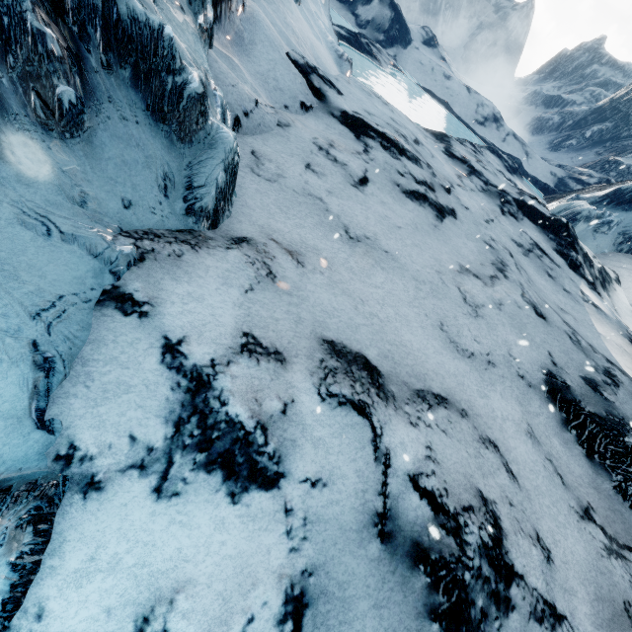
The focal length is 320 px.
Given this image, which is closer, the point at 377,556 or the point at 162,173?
the point at 377,556

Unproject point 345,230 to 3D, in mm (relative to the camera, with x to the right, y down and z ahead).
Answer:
(553, -1622, 6000)

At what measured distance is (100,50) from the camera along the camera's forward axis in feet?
10.0

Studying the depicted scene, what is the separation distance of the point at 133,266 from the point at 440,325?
4.91m

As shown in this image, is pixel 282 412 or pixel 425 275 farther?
pixel 425 275

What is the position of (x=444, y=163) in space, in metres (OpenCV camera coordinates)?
(5.81, -6.88, 14.24)

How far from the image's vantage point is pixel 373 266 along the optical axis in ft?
19.1

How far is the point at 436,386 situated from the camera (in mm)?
4625

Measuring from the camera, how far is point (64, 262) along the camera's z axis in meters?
2.62

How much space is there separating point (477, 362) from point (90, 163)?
6157mm

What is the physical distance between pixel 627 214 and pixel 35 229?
102 feet

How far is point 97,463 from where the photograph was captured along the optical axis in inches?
85.0

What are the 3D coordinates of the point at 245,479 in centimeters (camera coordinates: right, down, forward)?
(-56, 130, 252)

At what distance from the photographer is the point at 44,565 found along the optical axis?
1.83 m

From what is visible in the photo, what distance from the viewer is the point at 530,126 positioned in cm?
5944

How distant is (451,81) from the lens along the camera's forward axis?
38.9 metres

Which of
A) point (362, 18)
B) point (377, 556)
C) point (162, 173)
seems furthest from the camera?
point (362, 18)

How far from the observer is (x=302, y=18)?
11.9m

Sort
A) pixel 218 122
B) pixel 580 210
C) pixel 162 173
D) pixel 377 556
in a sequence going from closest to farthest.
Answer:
pixel 377 556 → pixel 162 173 → pixel 218 122 → pixel 580 210

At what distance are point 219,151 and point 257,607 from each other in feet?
15.0

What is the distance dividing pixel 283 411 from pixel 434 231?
286 inches

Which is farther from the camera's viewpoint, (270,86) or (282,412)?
(270,86)

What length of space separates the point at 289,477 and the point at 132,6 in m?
4.83
